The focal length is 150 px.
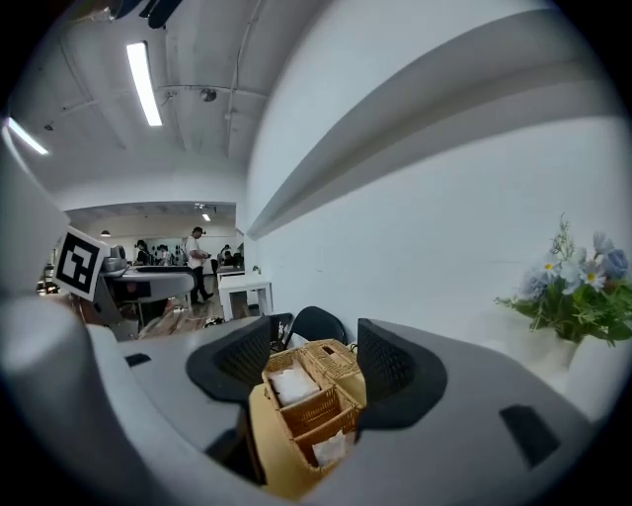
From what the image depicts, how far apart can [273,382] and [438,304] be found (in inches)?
18.19

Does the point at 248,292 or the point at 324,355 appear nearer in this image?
the point at 324,355

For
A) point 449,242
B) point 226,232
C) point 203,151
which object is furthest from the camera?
point 226,232

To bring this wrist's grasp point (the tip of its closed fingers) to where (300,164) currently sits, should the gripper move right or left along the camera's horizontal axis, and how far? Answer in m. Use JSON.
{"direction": "left", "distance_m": 0.054}

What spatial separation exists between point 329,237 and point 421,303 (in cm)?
47.0

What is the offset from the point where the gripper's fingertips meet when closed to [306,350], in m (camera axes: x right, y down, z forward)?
(-0.015, 0.229, 0.252)

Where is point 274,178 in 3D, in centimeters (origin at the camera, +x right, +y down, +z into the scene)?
(-27.2, -46.1, 92.6)

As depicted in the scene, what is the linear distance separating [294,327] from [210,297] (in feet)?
11.496

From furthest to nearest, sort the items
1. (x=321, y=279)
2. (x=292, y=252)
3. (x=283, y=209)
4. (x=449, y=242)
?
(x=283, y=209) → (x=292, y=252) → (x=321, y=279) → (x=449, y=242)

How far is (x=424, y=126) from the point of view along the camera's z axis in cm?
29.0

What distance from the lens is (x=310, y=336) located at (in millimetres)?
692

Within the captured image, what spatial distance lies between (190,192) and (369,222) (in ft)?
10.443

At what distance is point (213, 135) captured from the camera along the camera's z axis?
6.622 feet

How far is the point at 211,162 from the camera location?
238.4cm

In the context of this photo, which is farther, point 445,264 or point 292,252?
point 292,252

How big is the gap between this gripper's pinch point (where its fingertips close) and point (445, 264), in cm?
37.9

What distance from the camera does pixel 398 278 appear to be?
412 mm

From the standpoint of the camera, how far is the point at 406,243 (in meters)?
0.389

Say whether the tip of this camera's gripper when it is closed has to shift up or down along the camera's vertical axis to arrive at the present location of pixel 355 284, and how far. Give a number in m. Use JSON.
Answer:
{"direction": "down", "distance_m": 0.094}

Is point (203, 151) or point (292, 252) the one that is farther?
point (203, 151)

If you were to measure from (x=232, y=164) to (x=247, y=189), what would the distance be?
0.792 metres

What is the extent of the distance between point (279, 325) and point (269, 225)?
1109 mm

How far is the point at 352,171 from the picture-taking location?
1.816 feet

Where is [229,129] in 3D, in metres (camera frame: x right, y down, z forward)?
(-1.348, -1.858, 1.802)

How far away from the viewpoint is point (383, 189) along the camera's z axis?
1.445 ft

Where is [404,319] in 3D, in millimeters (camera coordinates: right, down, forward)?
(273, 221, 388)

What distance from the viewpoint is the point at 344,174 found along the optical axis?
0.594m
